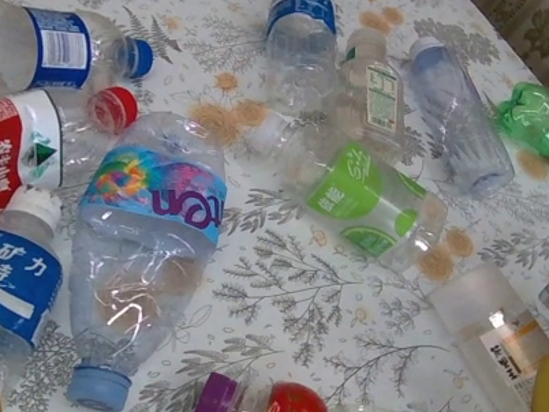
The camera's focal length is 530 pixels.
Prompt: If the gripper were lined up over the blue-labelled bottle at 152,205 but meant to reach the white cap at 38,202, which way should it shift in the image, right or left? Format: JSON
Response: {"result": "left"}

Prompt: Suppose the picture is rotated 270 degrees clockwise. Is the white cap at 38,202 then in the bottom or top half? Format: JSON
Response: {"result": "bottom"}

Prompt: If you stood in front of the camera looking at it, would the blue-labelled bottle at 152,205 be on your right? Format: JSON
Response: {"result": "yes"}

